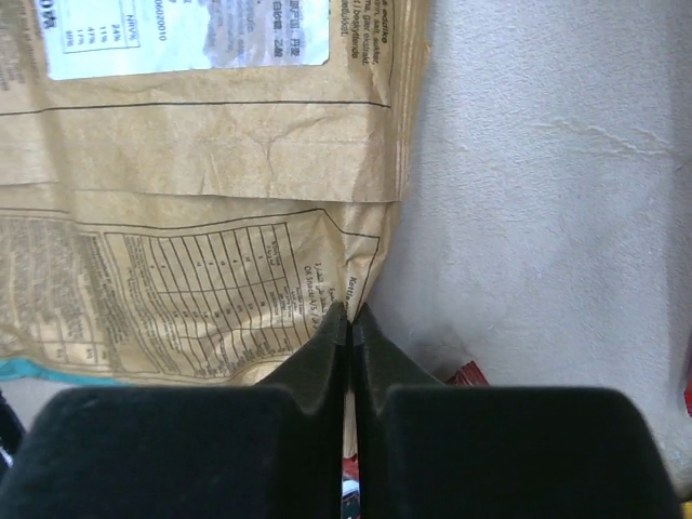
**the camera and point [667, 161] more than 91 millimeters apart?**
Yes

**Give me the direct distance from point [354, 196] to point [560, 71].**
73 millimeters

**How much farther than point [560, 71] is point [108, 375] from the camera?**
56 millimeters

